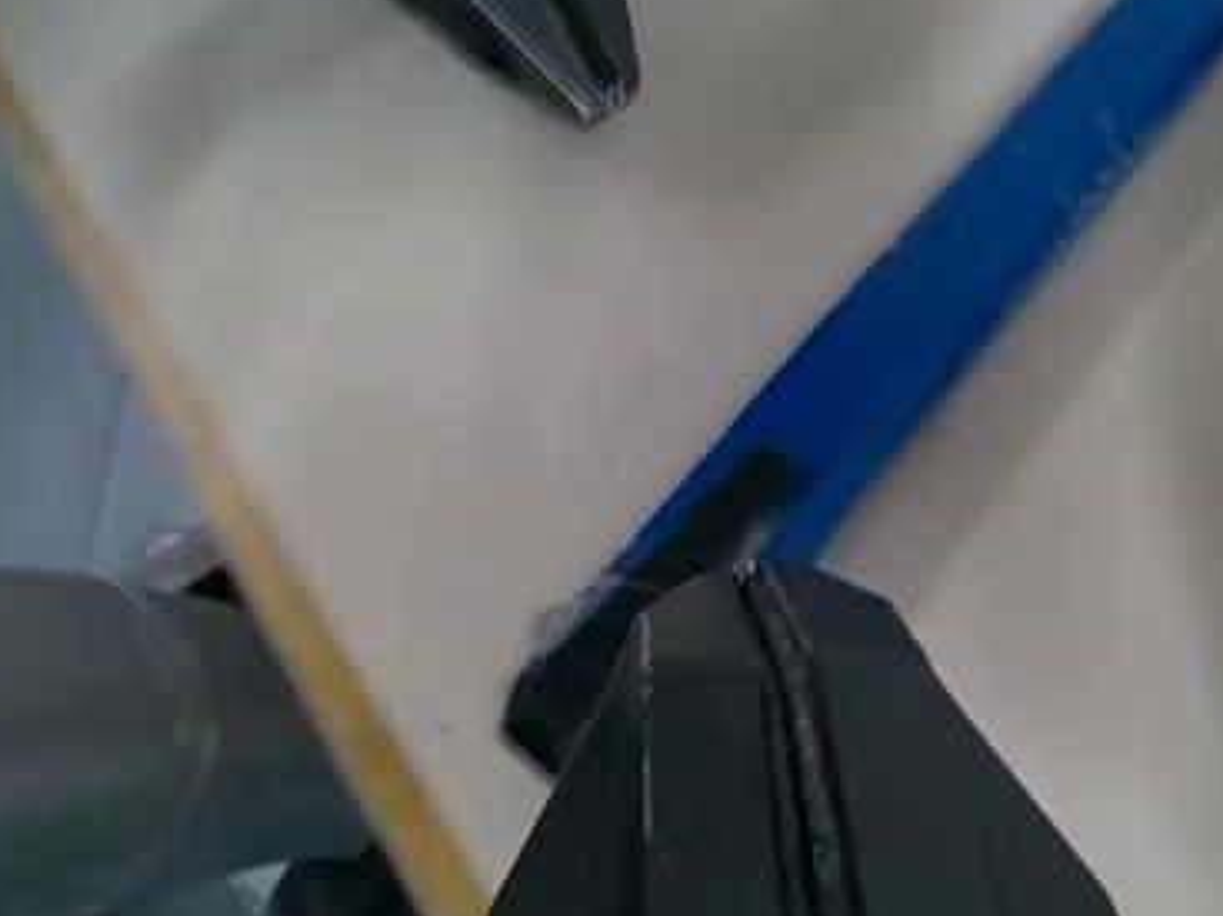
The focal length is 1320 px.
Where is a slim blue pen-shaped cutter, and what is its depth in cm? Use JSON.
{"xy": [784, 474], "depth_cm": 12.8}
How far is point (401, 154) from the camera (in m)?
0.176
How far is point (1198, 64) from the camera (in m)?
0.151
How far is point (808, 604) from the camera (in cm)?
8.1
